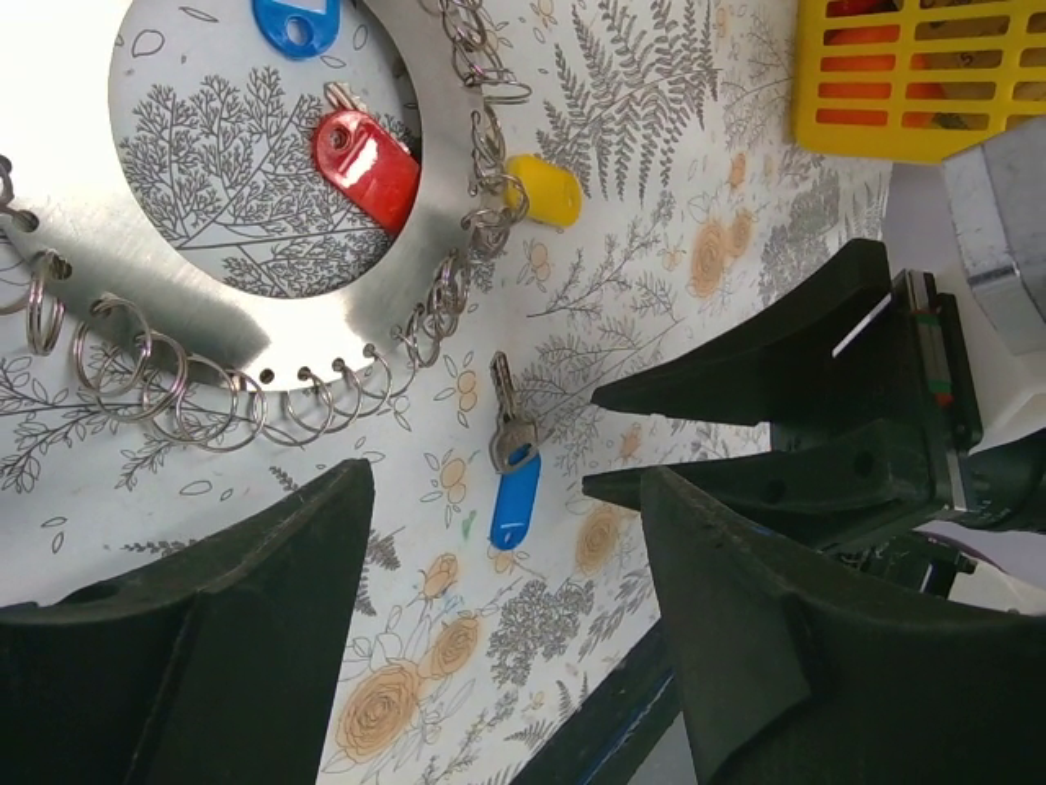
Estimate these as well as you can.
Drawing a vertical divider line midway between the yellow key at (x=553, y=188) and the blue key at (x=321, y=33), which side of it is the yellow key at (x=553, y=188) on, left or right? -> Right
Is it wrong to say the yellow key at (x=553, y=188) isn't to the right of the red key at (x=357, y=156)? -> Yes
Which half of the photo, left or right, would you crop off to keep the blue key at (x=321, y=33)? -> Right
